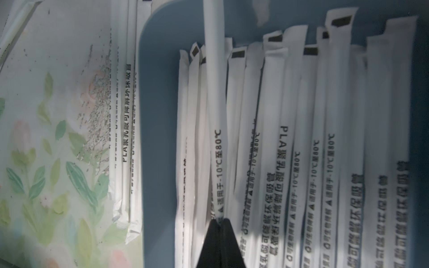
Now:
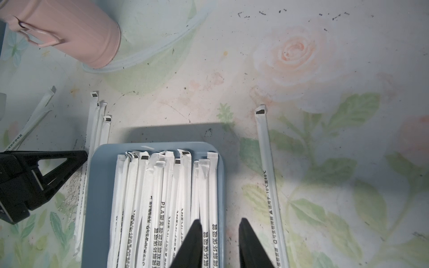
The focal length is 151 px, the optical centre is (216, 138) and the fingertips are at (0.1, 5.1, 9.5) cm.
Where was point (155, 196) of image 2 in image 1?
[268, 115]
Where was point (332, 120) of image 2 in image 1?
out of view
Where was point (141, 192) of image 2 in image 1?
[234, 113]
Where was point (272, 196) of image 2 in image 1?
out of view
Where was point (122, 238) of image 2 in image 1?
[199, 193]
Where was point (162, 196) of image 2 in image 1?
[281, 115]
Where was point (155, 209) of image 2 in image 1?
[268, 140]
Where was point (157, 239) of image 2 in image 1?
[273, 192]
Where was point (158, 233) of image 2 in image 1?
[274, 182]
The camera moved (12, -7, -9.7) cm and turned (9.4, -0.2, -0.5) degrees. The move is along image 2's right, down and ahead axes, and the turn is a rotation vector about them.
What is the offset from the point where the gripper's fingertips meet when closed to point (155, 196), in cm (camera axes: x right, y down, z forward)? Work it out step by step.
Same point in image 1: (268, 115)
Lens distortion: small
Without the rotation = (268, 115) rotated by (-9.4, 0.2, 0.5) degrees = (268, 140)
Shift in x = 268 - 155 = 113 px
Pixels from centre = 268 - 216 = 52 px
Depth = (focal length * move right - pixels from centre * move ahead) / shift = (151 * 12 - 52 * (-9.7)) / 113 = (1812 - (-504.4)) / 113 = 2316.4 / 113 = 20.5 cm
Right of the camera ≈ -8.2 cm
Down from the camera ≈ 7.3 cm
Offset = (right, down, depth) - fingertips = (-8.2, 7.3, 20.5) - (0.1, 5.1, 9.5) = (-8.3, 2.2, 11.0) cm
Between the fingers? no
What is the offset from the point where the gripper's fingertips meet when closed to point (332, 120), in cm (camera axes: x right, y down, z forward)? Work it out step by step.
Same point in image 1: out of view, so can't triangulate
Depth ≈ 17.1 cm
Right of the camera ≈ 13.2 cm
Down from the camera ≈ -1.9 cm
Offset = (right, down, depth) - fingertips = (13.2, -1.9, 17.1) - (0.1, 5.1, 9.5) = (13.1, -7.0, 7.6) cm
Between the fingers? no
